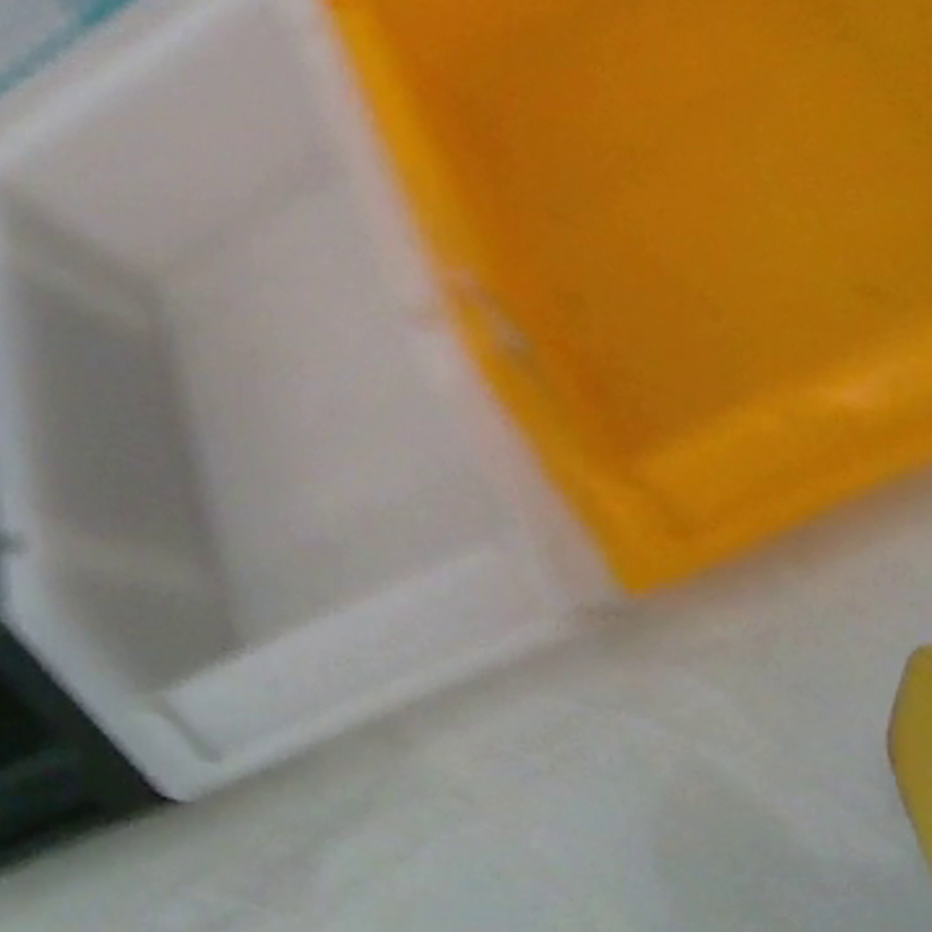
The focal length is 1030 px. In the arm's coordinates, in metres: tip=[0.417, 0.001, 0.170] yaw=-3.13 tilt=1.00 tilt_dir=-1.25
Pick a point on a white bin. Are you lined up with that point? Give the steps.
White bin: pixel (222, 368)
Where the gripper would land if lowered vertically: (703, 777)
Offset right in the picture ~ -0.131 m
Offset up in the picture ~ 0.125 m
Picture right, in the arm's axes = (cos(yaw), sin(yaw)) = (cos(-3.13), sin(-3.13)) = (-1.000, -0.012)
Picture up, in the arm's axes = (-sin(yaw), cos(yaw)) = (0.012, -1.000)
Move = offset right * picture right + offset up * picture up = -0.131 * (-1.000, -0.012) + 0.125 * (0.012, -1.000) = (0.133, -0.123) m
Target = tip + move = (0.417, 0.001) + (0.133, -0.123) = (0.550, -0.122) m
Distance to move = sqrt(0.133**2 + (-0.123)**2) = 0.181 m
Lined up (within 0.02 m)? 0.181 >= 0.02, so no
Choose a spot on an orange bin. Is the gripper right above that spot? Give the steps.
Orange bin: pixel (714, 136)
Where the gripper would land if lowered vertically: (703, 777)
Offset right in the picture ~ 0.029 m
Offset up in the picture ~ 0.158 m
Picture right, in the arm's axes = (cos(yaw), sin(yaw)) = (cos(-3.13), sin(-3.13)) = (-1.000, -0.012)
Picture up, in the arm's axes = (-sin(yaw), cos(yaw)) = (0.012, -1.000)
Move = offset right * picture right + offset up * picture up = 0.029 * (-1.000, -0.012) + 0.158 * (0.012, -1.000) = (-0.027, -0.158) m
Target = tip + move = (0.417, 0.001) + (-0.027, -0.158) = (0.390, -0.157) m
Distance to move = sqrt((-0.027)**2 + (-0.158)**2) = 0.160 m
Lined up (within 0.02 m)? 0.160 >= 0.02, so no
